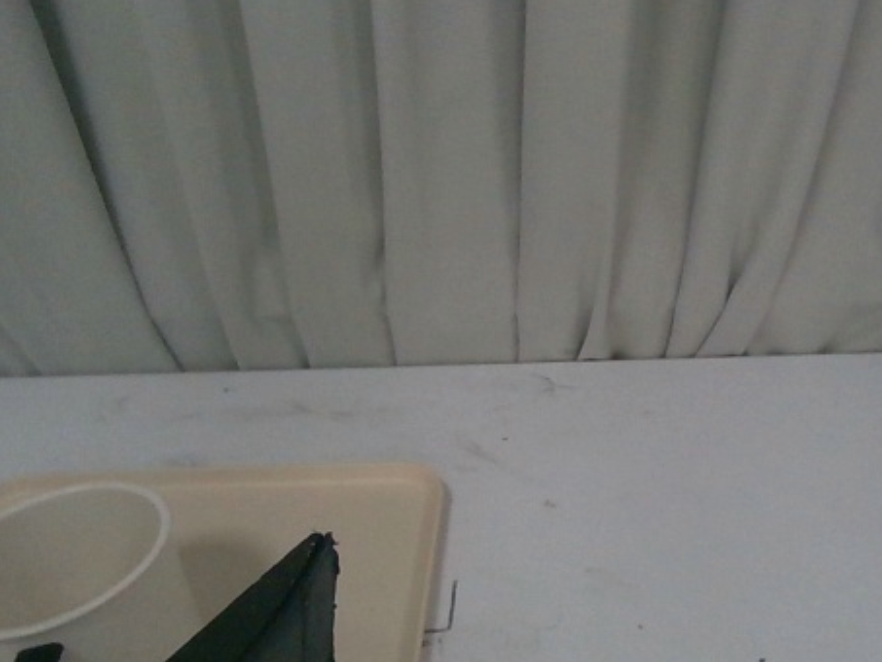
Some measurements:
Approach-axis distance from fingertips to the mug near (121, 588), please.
15.2 cm.
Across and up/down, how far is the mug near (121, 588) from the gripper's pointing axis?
Left: 18.9 cm, down: 17.0 cm.
